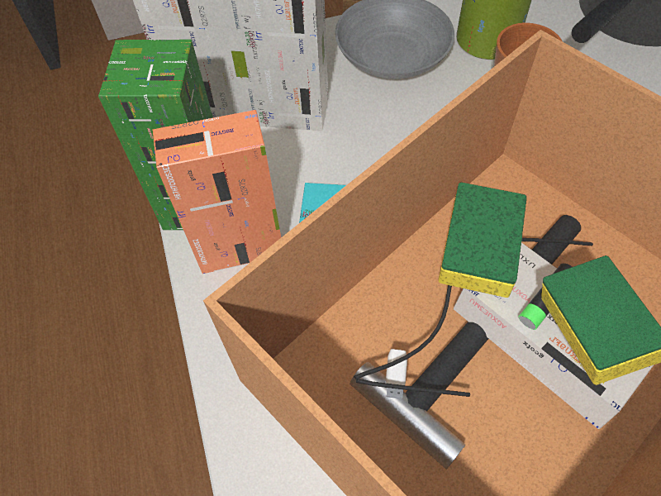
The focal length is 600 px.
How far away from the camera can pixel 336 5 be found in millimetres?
2264

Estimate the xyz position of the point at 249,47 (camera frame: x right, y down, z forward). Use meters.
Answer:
(-0.086, -0.211, 0.636)

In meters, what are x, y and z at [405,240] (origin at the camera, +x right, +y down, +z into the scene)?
(0.080, -0.008, 0.642)

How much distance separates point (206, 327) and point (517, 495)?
324mm

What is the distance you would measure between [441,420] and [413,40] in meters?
0.506

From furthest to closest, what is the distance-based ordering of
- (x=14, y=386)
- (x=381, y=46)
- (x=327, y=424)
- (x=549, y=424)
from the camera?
(x=14, y=386) → (x=381, y=46) → (x=549, y=424) → (x=327, y=424)

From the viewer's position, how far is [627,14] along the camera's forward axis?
770 millimetres

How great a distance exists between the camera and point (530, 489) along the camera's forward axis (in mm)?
512

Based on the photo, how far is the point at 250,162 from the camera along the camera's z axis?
1.653ft

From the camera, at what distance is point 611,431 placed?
0.535m

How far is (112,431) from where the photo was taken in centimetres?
145.4

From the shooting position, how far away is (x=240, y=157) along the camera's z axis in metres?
0.496

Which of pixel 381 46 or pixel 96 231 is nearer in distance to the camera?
pixel 381 46

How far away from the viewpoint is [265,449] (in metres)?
0.538

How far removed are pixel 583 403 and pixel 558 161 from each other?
262 millimetres

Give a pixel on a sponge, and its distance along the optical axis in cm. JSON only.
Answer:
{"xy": [602, 319], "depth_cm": 46.6}

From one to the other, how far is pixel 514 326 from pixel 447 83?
14.45 inches

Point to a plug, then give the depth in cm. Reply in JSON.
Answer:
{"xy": [396, 374], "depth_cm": 52.9}

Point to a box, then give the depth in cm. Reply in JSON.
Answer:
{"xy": [220, 188], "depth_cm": 52.2}

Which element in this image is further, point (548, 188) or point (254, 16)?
point (548, 188)
